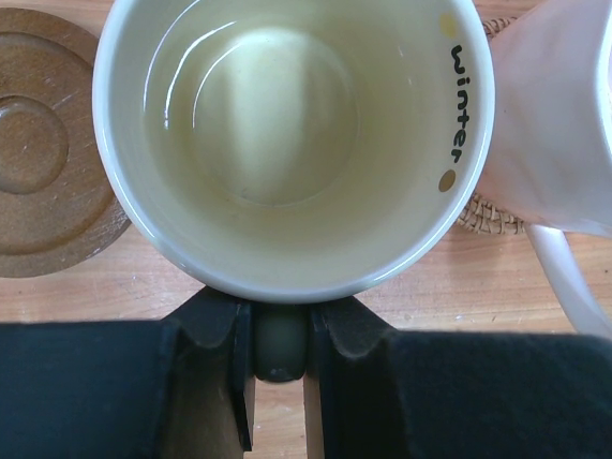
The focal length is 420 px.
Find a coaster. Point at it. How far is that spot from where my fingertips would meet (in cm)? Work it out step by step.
Where the fingertips would meet: at (282, 257), depth ≈ 14.9 cm
Coaster: at (26, 206), depth ≈ 17.3 cm
Ahead = object depth - fingertip depth = 17.3 - 14.9 = 2.4 cm
Right of the fingertips ≈ -10.7 cm
Down from the fingertips ≈ -1.8 cm
Straight-line distance = sqrt(ahead^2 + right^2 + down^2) = sqrt(2.4^2 + (-10.7)^2 + (-1.8)^2) = 11.1 cm
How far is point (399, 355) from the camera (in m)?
0.03
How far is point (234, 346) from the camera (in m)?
0.07
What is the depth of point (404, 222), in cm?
10.4
